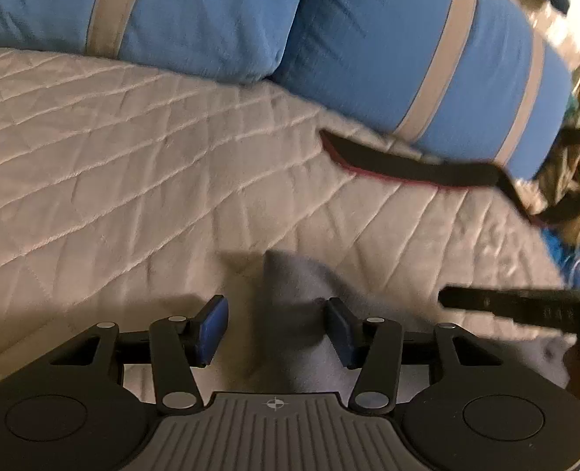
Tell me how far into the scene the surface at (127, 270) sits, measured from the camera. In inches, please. It's roughly 6.4in from the lens.
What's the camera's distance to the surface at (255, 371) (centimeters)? Close to 15.4cm.
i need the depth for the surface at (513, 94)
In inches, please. Estimated at 16.1in.
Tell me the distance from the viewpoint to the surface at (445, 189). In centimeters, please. I'd estimate 41.2cm.
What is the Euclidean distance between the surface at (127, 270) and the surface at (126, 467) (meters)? ~0.138m
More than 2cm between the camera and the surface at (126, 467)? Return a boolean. True
